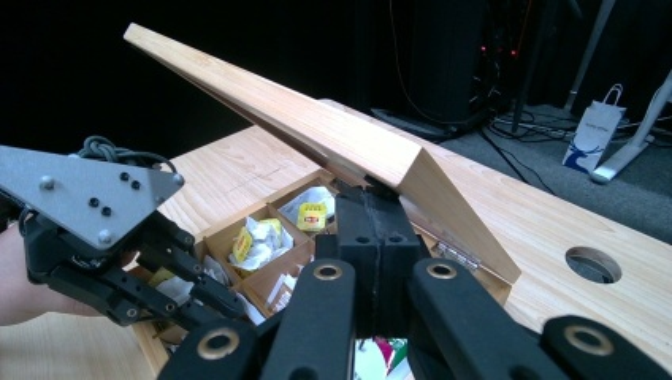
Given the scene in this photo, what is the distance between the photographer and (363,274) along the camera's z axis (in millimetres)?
79

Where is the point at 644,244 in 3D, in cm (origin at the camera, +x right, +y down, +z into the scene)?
(33.9, 6.0, 37.6)

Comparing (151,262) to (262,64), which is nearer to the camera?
(151,262)

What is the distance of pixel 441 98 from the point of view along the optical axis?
1.738 meters

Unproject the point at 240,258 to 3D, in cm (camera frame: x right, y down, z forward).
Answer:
(-8.7, 6.3, 31.6)

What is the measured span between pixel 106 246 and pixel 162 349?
0.318 feet

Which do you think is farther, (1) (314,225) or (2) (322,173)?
(2) (322,173)

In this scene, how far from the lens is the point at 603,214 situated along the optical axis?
52.31 inches

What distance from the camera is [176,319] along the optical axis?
226 millimetres

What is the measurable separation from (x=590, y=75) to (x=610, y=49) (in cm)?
15.0

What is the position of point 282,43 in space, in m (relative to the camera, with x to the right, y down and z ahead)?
(-0.189, -0.526, 1.235)

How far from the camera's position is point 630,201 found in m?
1.371

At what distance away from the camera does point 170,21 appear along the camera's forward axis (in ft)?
3.048

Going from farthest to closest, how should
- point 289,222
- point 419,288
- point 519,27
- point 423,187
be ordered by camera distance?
1. point 519,27
2. point 289,222
3. point 423,187
4. point 419,288

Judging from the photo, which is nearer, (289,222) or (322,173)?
(289,222)

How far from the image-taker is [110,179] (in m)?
0.184

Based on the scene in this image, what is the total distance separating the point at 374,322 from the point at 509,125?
2.078 metres

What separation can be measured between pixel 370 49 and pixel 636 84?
4.491 feet

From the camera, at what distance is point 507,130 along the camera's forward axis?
185.2 centimetres

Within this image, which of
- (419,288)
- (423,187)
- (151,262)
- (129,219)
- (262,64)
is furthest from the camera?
(262,64)

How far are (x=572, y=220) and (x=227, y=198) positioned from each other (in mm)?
443

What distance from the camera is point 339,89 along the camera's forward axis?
1.570m

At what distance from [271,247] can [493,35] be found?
1856 millimetres
